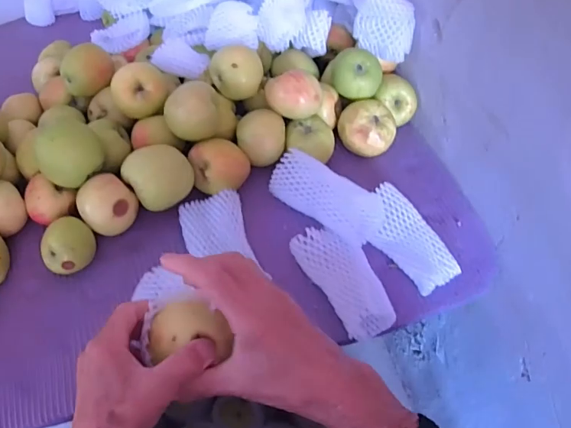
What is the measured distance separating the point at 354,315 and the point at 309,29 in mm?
356

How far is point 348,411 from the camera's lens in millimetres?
281

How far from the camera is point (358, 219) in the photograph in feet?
1.60

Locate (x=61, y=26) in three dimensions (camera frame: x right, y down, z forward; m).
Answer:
(-0.386, -0.354, 0.741)

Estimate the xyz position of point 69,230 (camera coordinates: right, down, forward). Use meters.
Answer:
(-0.210, 0.014, 0.426)

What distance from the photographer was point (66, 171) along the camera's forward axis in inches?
17.57

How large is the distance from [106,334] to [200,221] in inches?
8.26

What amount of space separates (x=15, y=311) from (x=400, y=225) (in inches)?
16.37

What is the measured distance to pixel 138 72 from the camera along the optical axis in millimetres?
501

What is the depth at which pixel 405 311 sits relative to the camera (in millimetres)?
484

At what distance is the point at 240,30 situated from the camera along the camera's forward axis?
559mm

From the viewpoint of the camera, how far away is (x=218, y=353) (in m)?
0.31

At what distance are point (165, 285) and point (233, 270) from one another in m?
0.11

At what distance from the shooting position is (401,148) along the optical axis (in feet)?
1.97

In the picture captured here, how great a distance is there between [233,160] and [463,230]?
280mm

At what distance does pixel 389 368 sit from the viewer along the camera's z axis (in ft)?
2.93

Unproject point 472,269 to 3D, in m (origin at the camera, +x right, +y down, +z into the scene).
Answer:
(0.216, 0.057, 0.504)

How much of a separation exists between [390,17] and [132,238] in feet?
1.32
